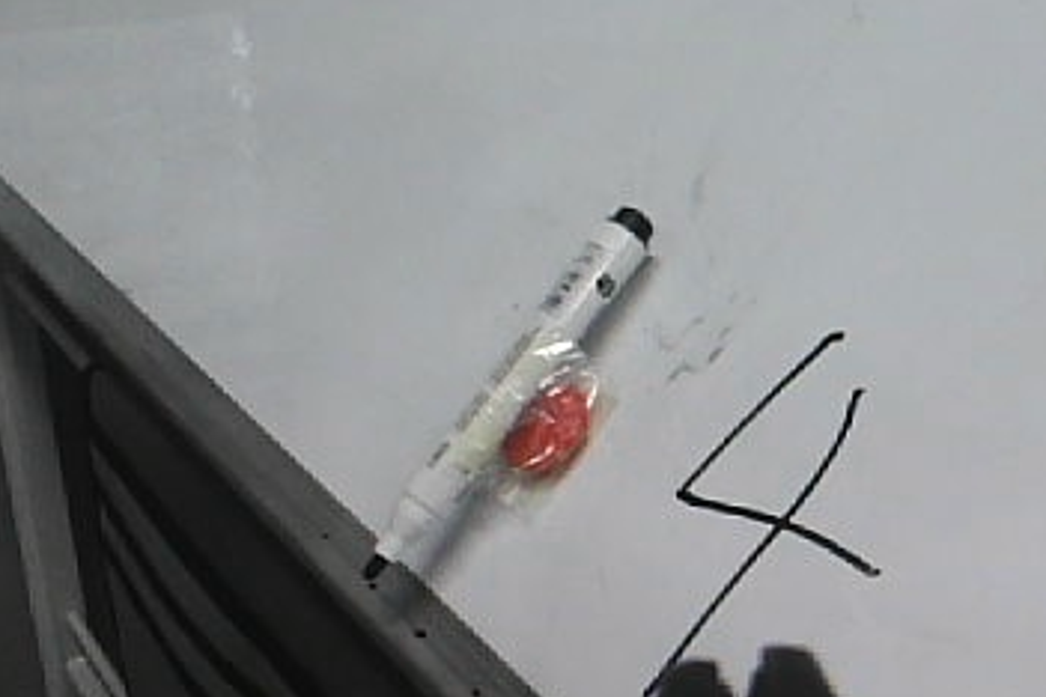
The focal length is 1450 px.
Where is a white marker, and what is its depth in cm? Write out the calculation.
Location: (609, 257)
Edges: (369, 576), (643, 215)
Apparent size = sqrt((643 - 369)^2 + (576 - 215)^2) = 453 px
True size: about 13.5 cm
Distance from the camera = focal length * true size / apparent size = 1450 * 13.5 / 453 = 43.2 cm
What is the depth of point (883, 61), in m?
0.433
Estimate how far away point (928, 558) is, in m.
0.341
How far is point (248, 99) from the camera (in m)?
0.634
